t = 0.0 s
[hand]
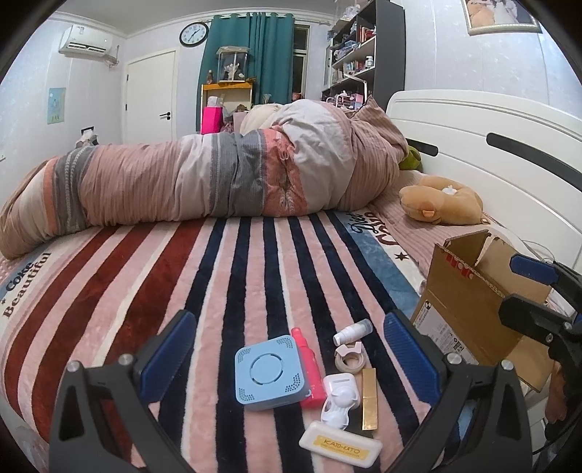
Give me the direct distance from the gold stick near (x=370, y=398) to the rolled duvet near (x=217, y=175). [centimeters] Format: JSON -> {"value_cm": 56.9}
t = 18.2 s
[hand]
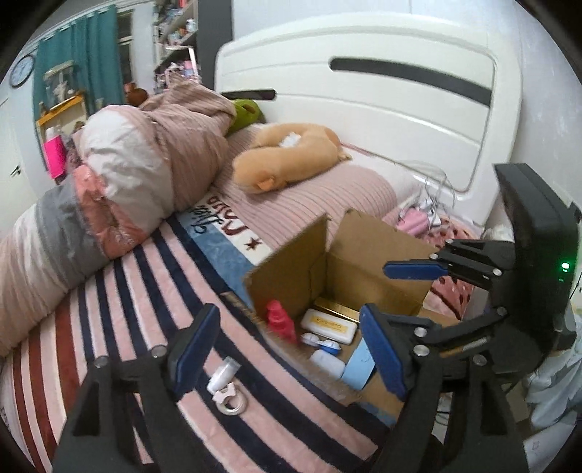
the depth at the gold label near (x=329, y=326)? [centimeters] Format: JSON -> {"value_cm": 31.9}
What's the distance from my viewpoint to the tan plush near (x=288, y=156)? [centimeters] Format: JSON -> {"value_cm": 49.1}
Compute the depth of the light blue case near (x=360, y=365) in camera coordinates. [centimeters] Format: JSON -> {"value_cm": 21.7}
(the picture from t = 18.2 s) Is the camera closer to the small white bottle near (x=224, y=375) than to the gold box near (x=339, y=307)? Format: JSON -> {"value": true}
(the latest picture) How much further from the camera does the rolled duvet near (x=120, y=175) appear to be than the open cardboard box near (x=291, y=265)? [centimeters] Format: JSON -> {"value_cm": 11.4}
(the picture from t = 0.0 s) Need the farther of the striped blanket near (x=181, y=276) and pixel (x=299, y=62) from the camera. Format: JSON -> {"value": "pixel (x=299, y=62)"}
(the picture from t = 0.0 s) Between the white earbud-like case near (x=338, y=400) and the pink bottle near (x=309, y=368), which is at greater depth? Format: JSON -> {"value": "pink bottle"}
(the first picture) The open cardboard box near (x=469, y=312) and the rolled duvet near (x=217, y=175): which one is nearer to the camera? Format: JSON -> {"value": "open cardboard box"}
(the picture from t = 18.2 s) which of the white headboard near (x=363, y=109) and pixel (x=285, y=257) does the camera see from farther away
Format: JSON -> {"value": "white headboard near (x=363, y=109)"}
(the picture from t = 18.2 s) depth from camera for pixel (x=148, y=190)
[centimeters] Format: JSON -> {"value_cm": 43.5}
